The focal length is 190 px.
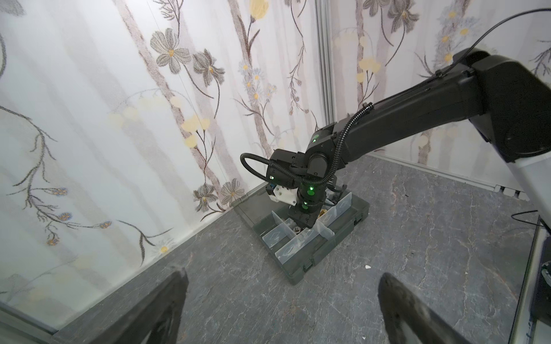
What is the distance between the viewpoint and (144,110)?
1.742 ft

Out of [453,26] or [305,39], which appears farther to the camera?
[305,39]

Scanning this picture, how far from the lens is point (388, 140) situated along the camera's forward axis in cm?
27.6

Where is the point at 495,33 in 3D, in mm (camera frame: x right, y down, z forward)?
(549, -327, 489)

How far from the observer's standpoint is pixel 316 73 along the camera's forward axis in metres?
0.898

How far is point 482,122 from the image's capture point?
0.230 metres

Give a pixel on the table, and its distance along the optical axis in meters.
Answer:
[238, 297], 0.471 meters

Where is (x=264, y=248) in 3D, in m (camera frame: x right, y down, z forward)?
(-0.051, 0.218, 0.567)

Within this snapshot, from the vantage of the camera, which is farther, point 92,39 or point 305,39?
point 305,39

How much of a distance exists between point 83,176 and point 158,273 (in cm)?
32.0

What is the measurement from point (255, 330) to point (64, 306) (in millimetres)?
557

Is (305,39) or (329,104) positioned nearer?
(305,39)

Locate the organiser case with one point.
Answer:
(300,265)

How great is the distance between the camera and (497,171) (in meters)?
0.608

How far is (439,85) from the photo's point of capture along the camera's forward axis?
233mm

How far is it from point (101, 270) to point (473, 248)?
99.2cm

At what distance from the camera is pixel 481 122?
232mm

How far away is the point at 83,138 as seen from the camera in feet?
1.535

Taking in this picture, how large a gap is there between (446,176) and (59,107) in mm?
1081
